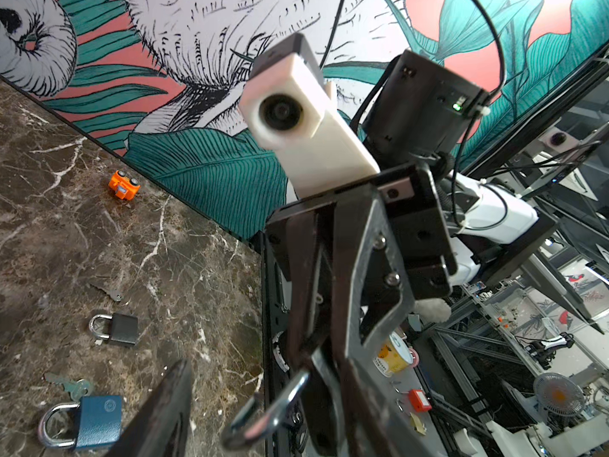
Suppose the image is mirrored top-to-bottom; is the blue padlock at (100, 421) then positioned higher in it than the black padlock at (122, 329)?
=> yes
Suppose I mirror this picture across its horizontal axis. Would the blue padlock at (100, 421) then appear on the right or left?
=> left
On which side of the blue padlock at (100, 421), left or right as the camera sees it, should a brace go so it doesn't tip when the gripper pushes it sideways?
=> left
